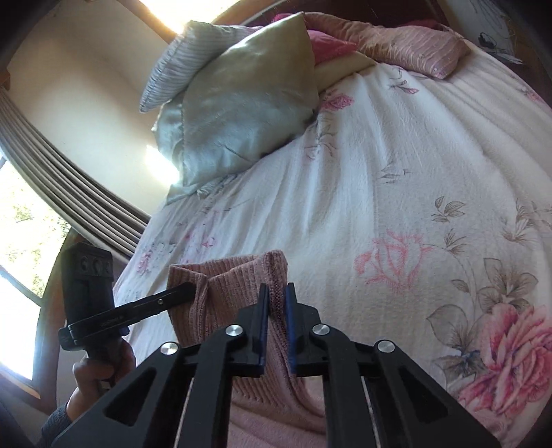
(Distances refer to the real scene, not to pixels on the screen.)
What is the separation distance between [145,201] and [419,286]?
5.237ft

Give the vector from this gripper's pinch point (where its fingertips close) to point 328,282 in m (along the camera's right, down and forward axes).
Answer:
(0.054, 0.015, 0.089)

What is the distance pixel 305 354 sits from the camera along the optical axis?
0.223ft

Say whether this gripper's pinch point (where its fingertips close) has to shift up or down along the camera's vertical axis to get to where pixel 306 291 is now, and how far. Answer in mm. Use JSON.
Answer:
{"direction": "down", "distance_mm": 26}

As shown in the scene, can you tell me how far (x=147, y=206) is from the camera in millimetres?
1305

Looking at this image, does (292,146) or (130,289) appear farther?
(130,289)

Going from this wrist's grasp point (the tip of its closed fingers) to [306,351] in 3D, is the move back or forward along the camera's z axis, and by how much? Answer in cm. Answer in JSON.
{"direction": "back", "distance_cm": 6.0}

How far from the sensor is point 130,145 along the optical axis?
4.075 feet

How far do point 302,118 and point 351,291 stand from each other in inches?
16.18

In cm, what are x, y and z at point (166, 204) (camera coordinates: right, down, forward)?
(-44.4, -12.3, 77.0)

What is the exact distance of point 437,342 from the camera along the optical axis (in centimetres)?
12.2

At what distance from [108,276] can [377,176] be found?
0.354 metres

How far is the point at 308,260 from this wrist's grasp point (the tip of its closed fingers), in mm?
126

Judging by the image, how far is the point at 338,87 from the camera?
17.74 inches

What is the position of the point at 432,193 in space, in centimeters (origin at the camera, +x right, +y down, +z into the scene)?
(18.6, -4.9, 20.0)

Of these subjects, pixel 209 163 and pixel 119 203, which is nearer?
pixel 209 163

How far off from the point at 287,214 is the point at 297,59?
0.401 meters

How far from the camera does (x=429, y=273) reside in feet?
0.516

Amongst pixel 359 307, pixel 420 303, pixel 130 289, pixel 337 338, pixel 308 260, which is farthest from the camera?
pixel 130 289

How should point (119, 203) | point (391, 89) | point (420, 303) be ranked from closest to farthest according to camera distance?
point (420, 303) < point (391, 89) < point (119, 203)

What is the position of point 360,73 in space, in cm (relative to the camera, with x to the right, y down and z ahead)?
(24.1, -46.7, 44.3)

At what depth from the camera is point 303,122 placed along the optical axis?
44.6cm

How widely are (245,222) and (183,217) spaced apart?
1.064 ft

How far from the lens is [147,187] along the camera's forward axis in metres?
1.345

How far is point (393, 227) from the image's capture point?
207 millimetres

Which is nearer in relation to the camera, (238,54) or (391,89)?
(391,89)

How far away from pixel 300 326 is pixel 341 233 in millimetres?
181
